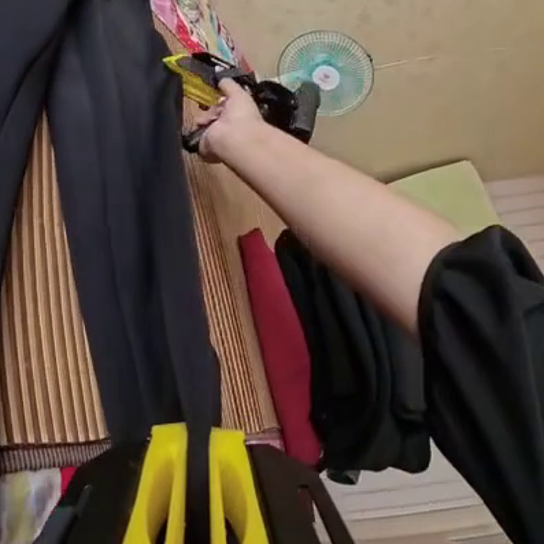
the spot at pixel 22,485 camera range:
175 mm
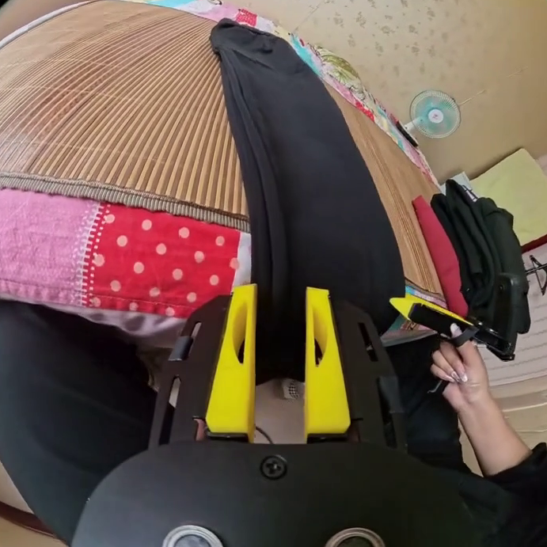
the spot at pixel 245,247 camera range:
223 mm
